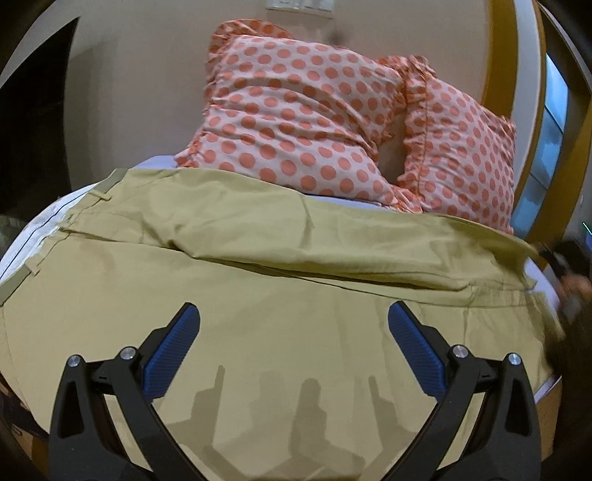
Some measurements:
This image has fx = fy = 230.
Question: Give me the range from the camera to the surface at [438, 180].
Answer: 16.6 inches

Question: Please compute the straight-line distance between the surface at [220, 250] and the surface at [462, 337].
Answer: 10.9 inches

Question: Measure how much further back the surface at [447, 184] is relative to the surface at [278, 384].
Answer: 11.0 inches

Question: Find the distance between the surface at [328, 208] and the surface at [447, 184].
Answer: 11.8 inches

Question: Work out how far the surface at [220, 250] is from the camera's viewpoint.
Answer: 8.6 inches

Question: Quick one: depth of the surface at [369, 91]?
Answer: 15.8 inches

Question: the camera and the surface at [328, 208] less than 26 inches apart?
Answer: yes

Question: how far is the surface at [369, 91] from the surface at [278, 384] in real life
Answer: 21.2 inches

